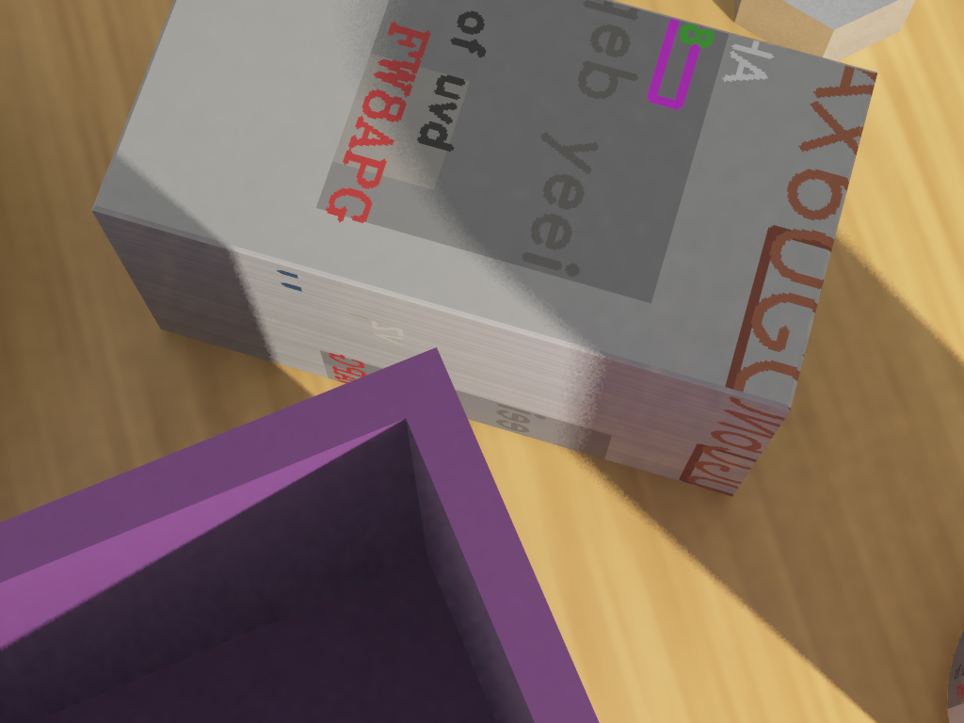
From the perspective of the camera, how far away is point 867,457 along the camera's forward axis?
375 mm

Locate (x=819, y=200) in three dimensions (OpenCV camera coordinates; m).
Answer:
(0.061, -0.029, 0.314)

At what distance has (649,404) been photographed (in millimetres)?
325

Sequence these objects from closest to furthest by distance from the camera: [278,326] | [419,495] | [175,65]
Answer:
1. [419,495]
2. [175,65]
3. [278,326]

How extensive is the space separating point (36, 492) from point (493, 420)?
100 millimetres

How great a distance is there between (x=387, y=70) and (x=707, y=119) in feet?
0.196

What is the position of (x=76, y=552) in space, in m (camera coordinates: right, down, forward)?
(-0.058, 0.027, 0.248)

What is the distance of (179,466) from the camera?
251 mm

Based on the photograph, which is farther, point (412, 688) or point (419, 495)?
point (412, 688)

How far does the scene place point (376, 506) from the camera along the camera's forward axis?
299 mm

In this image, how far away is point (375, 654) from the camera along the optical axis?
1.181 ft

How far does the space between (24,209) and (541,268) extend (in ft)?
0.462

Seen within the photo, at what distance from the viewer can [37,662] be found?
0.305 metres

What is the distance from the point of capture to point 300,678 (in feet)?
1.176

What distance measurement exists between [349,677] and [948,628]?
12.6 centimetres

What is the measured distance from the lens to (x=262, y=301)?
1.106 ft

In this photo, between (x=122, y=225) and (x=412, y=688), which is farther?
(x=412, y=688)

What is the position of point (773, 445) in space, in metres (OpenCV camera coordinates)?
(0.063, 0.018, 0.376)

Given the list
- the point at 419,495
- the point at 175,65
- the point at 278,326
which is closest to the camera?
the point at 419,495

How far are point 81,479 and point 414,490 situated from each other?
0.104m

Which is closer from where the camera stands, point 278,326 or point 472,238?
point 472,238

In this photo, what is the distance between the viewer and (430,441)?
0.252 m

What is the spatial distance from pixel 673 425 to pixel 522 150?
6.1 cm
